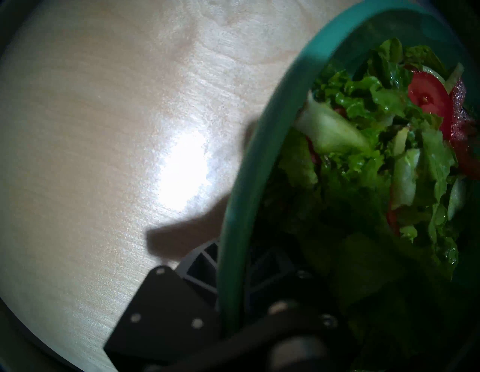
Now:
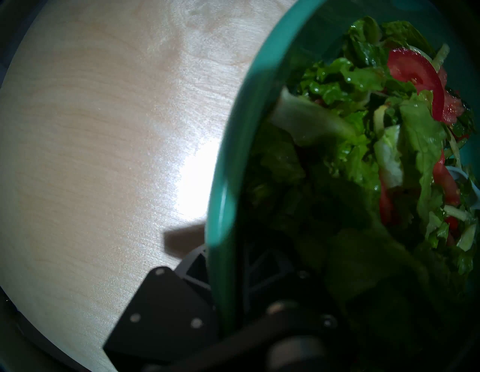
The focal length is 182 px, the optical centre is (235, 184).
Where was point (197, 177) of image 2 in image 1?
[204, 179]
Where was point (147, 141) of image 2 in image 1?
[152, 137]
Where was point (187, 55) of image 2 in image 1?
[202, 47]
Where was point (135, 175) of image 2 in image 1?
[136, 172]
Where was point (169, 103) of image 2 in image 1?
[179, 98]
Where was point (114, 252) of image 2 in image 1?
[109, 253]
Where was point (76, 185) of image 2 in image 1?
[69, 179]
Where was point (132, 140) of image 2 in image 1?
[135, 135]
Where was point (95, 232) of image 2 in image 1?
[88, 231]
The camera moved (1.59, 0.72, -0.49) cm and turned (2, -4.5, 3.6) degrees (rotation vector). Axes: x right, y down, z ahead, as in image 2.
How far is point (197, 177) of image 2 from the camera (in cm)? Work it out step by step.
Same point in image 1: (204, 179)
Lens distortion: small
With the camera's turn undone = (204, 179) rotated by (-2, 4.5, -3.6) degrees = (218, 187)
Parallax in x = 218 - 197 = 21 px
Pixels from centre = 218 - 235 = -17 px
Depth = (focal length * move right - pixels from centre * move ahead) / parallax = (182 * 1.59 - (-17) * (-0.49)) / 21 = (289.38 - 8.33) / 21 = 281.05 / 21 = 13.4 cm
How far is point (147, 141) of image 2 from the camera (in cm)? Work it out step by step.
Same point in image 1: (152, 137)
Lens distortion: small
With the camera's turn undone = (152, 137) rotated by (-2, 4.5, -3.6) degrees = (167, 150)
Parallax in x = 167 - 147 = 20 px
Pixels from centre = 167 - 235 = -68 px
Depth = (focal length * move right - pixels from centre * move ahead) / parallax = (182 * 1.59 - (-68) * (-0.49)) / 20 = (289.38 - 33.32) / 20 = 256.06 / 20 = 12.8 cm
